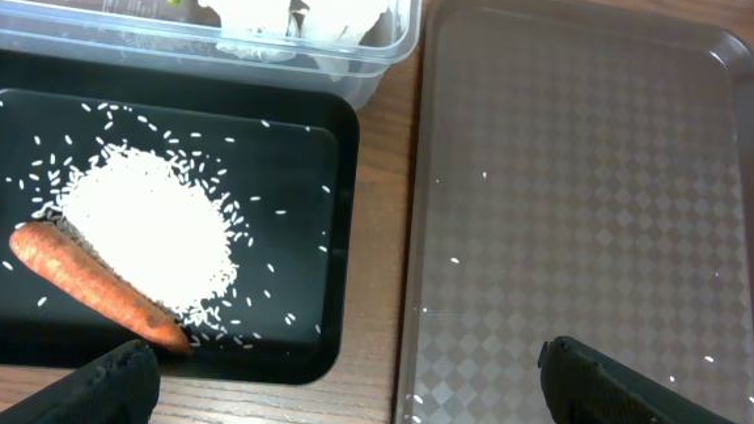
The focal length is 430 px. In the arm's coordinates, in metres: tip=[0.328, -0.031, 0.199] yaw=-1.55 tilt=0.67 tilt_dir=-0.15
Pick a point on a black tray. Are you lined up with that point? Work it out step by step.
Black tray: at (4, 97)
Where the gripper would land, going straight down: (303, 318)
Gap right in the picture ≈ -0.214 m
Gap up in the picture ≈ 0.149 m
Picture right, in the arm's axes = (cos(yaw), sin(yaw)) = (cos(-1.55), sin(-1.55)) = (0.021, -1.000)
Picture up, in the arm's axes = (-sin(yaw), cos(yaw)) = (1.000, 0.021)
Move = gap right × picture right + gap up × picture up = -0.214 × (0.021, -1.000) + 0.149 × (1.000, 0.021) = (0.145, 0.217) m
Goal = tip + move = (0.328, -0.031) + (0.145, 0.217) = (0.473, 0.186) m
Length of the move = √(0.145² + 0.217²) = 0.261 m
Lined up (within 0.02 m)? 0.261 ≥ 0.02, so no
